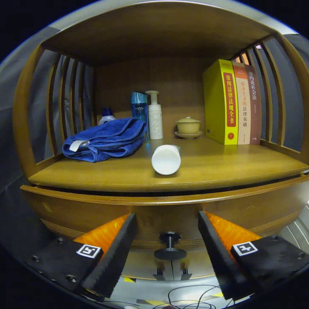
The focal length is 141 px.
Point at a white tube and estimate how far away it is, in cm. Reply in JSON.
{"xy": [166, 159], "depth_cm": 18.1}
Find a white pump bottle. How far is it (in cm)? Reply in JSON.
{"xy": [154, 115], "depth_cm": 44.4}
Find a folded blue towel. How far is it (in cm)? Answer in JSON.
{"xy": [103, 140], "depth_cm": 26.4}
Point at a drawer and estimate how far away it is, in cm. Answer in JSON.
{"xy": [168, 210], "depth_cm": 13.4}
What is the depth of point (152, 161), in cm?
18.3
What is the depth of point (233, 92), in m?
0.304
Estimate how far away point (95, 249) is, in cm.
6.3
